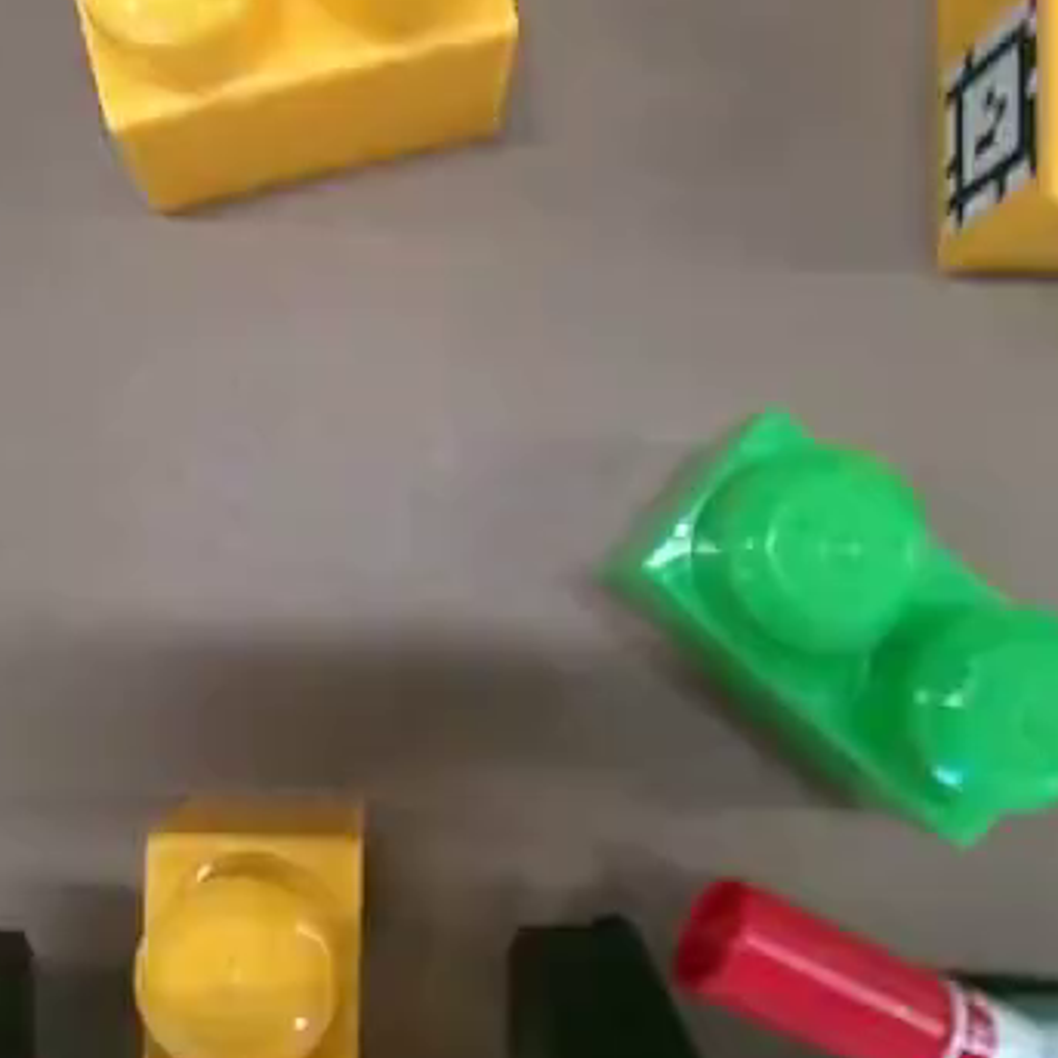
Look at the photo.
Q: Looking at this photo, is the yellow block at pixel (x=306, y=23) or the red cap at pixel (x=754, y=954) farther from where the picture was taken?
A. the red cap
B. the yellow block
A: B.
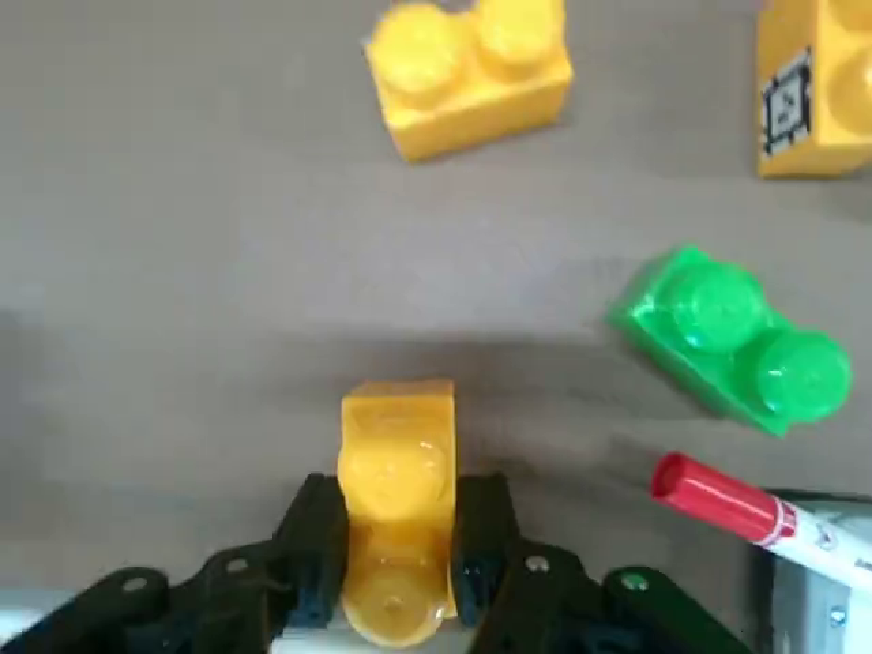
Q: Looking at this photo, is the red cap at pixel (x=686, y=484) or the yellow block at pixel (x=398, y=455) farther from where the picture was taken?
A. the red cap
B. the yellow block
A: A.
